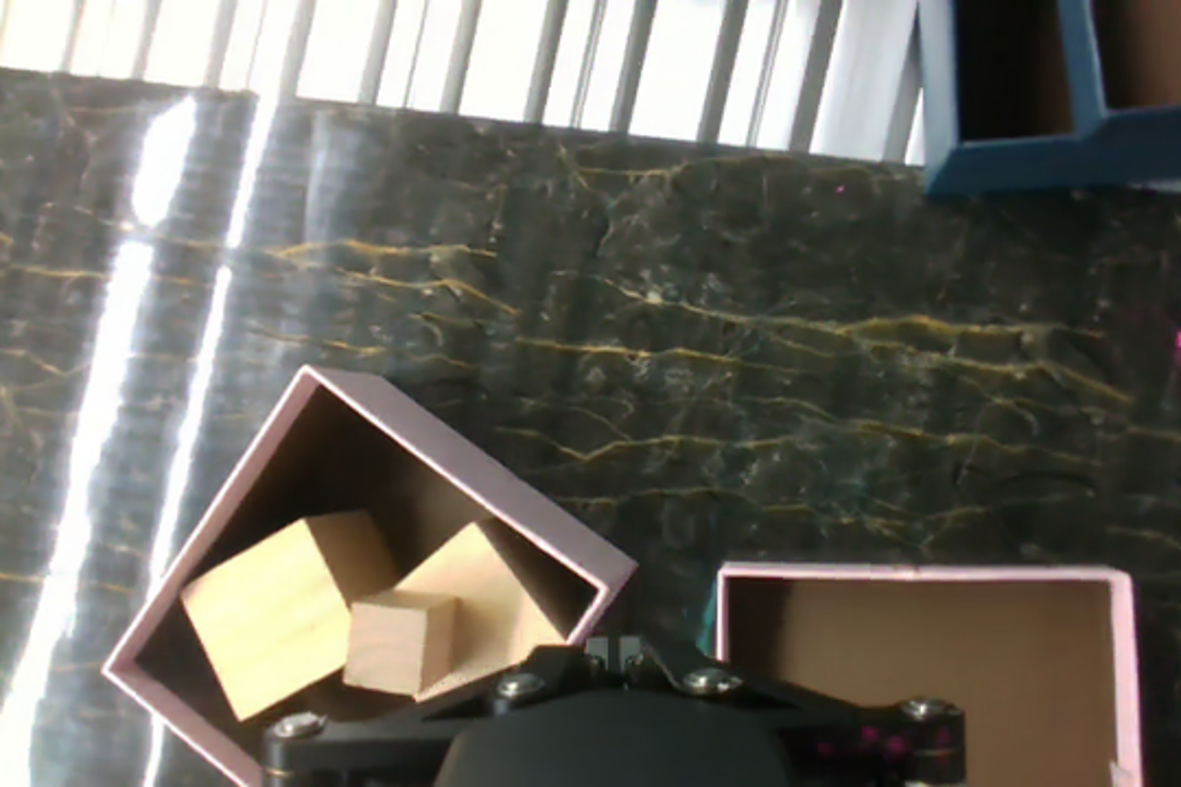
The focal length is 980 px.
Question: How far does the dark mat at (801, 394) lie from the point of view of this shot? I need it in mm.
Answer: I'd estimate 424 millimeters.

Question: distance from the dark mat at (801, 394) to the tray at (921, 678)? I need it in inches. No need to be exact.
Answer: Roughly 5 inches in a straight line.

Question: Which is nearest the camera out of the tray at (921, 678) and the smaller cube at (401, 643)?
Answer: The smaller cube is closest.

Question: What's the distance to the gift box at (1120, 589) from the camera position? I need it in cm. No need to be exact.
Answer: The camera is 38 centimeters from the gift box at (1120, 589).

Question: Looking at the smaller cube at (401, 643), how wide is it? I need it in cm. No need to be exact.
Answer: I'd say 4 centimeters.

